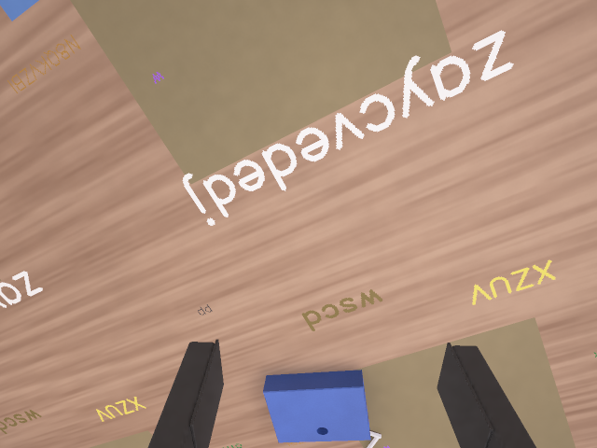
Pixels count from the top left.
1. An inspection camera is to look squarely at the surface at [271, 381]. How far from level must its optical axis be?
about 0°
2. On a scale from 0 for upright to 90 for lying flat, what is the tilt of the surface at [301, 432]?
about 90°
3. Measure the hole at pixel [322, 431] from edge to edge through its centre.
about 0.3 inches
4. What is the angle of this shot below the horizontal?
about 64°
